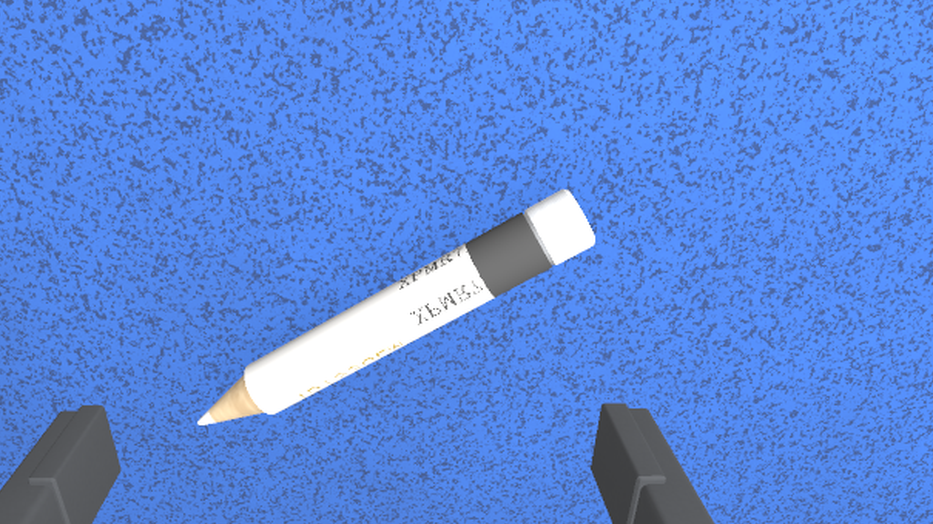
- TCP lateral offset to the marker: Right: 1.3 cm
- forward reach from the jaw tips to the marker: 3.6 cm
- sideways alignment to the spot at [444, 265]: Right: 2.2 cm
